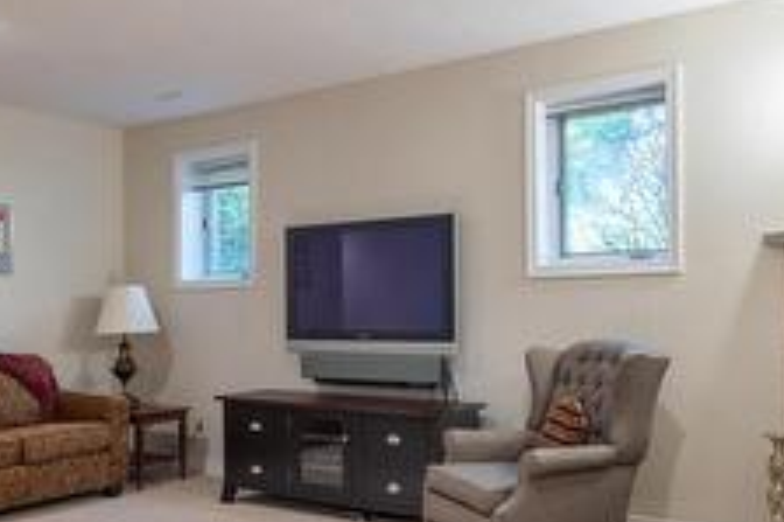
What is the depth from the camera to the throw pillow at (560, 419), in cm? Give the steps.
Opposite edges: (537, 428), (591, 427)
True span parallel to the image plane ≈ 25.1 cm
Apparent span = √((591 - 537)² + (428 - 427)²) = 54 px
Focal length ≈ 810 px
Distance = focal length · true span / apparent span = 810 · 25.1 / 54 = 376.5 cm
